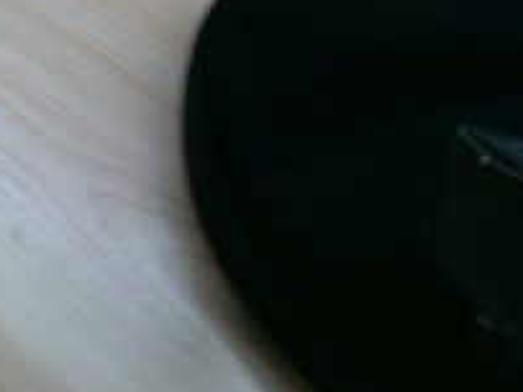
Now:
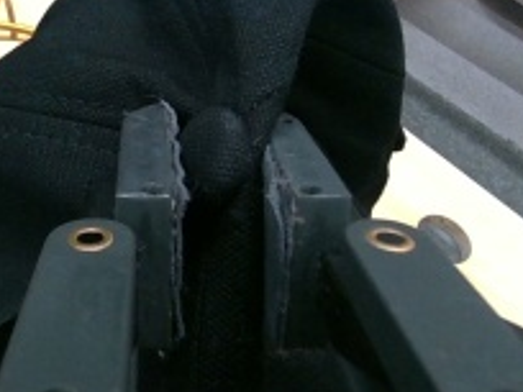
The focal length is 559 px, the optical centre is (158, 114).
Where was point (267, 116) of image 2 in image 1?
moved
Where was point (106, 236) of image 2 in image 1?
on the gripper
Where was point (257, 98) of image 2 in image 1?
moved
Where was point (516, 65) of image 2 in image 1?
out of view
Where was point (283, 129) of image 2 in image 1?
moved
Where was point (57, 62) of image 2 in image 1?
moved
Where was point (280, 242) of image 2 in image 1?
on the gripper
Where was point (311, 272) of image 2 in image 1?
on the gripper
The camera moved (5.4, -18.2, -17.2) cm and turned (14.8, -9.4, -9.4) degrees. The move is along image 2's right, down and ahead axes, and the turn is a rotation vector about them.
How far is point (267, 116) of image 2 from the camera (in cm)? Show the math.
In image 1: it moved, so can't triangulate
Depth ~ 9.5 cm
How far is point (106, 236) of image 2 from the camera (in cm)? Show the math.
In image 1: it moves with the camera, so can't triangulate
Depth ~ 7.1 cm
